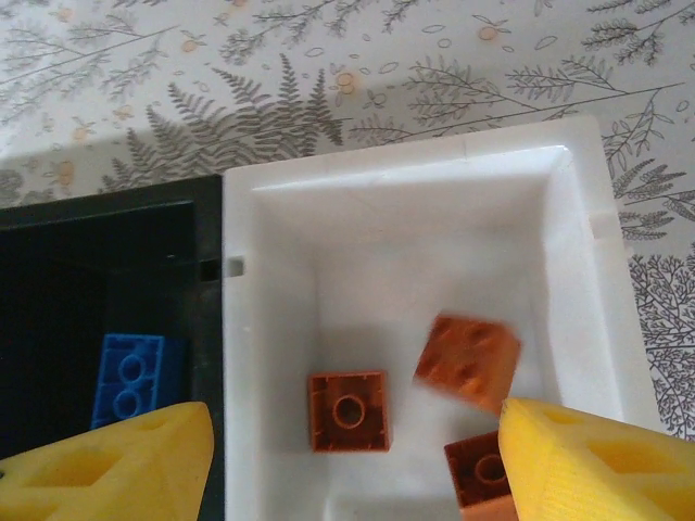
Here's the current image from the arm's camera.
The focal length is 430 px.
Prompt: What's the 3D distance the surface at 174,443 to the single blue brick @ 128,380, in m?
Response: Around 0.143 meters.

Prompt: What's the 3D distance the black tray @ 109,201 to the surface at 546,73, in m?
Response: Around 0.209 meters.

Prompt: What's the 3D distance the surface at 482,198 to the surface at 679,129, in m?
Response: Around 0.115 meters.

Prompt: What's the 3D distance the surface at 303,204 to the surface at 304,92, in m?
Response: Around 0.114 meters.

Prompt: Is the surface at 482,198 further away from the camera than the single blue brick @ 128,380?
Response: No

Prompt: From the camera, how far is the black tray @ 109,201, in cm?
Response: Around 15.5 centimeters.

